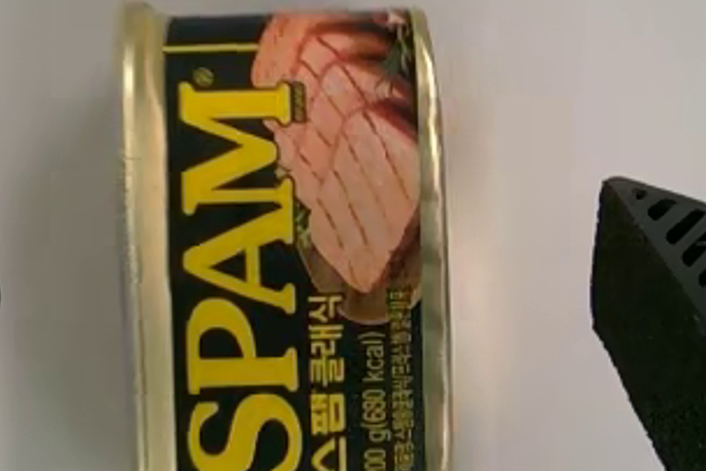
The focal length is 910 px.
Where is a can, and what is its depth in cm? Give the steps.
Location: (284, 203)
Edges: (125, 297), (448, 283)
Apparent size = sqrt((448 - 125)^2 + (297 - 283)^2) = 323 px
True size ≈ 5.0 cm
Distance = focal length * true size / apparent size = 910 * 5.0 / 323 = 14.1 cm
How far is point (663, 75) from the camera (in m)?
0.19
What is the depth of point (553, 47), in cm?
18.7
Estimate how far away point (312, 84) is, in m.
0.14
